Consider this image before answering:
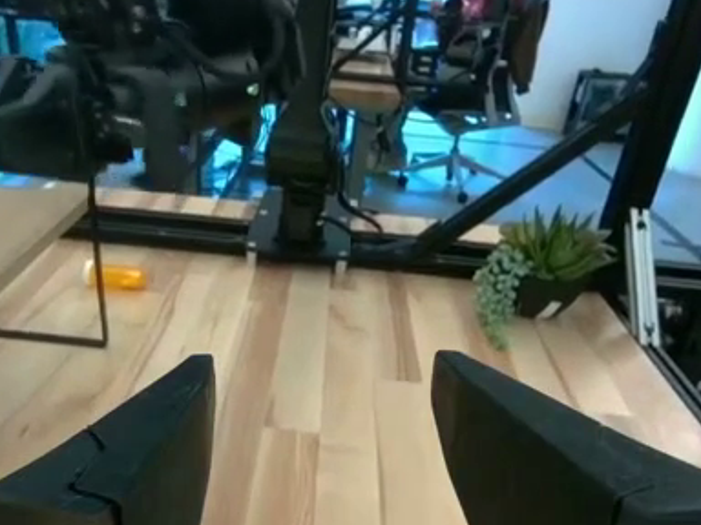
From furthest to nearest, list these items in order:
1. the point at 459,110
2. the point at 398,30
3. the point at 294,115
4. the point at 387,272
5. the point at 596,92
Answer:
the point at 596,92, the point at 459,110, the point at 398,30, the point at 387,272, the point at 294,115

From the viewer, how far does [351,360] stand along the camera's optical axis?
0.560m

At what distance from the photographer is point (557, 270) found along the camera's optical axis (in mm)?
628

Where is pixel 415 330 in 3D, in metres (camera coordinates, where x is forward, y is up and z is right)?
(0.620, -0.071, 0.064)

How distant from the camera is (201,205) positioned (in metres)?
0.853

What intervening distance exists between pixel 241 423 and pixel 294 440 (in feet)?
0.145

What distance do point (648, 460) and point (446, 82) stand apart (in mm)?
2497

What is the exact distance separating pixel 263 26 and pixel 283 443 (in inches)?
11.69

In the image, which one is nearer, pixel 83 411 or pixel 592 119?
pixel 83 411

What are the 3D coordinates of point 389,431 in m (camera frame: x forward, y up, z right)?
(0.477, -0.135, 0.030)

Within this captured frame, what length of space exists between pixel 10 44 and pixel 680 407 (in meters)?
4.283

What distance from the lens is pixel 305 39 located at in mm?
589

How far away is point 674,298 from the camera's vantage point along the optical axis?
0.757m

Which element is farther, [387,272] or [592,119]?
[387,272]

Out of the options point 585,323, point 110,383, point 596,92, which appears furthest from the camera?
point 596,92

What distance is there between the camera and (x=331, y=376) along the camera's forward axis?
20.94 inches

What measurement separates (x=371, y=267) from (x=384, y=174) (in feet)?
8.992

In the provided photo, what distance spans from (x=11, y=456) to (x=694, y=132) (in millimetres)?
4390

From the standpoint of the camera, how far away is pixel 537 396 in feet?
0.292

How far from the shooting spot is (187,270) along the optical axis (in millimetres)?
677

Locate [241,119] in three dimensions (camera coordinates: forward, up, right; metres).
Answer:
(0.381, 0.093, -0.071)

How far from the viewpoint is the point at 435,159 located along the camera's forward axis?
3.508 metres

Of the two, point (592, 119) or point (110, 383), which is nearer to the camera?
point (110, 383)
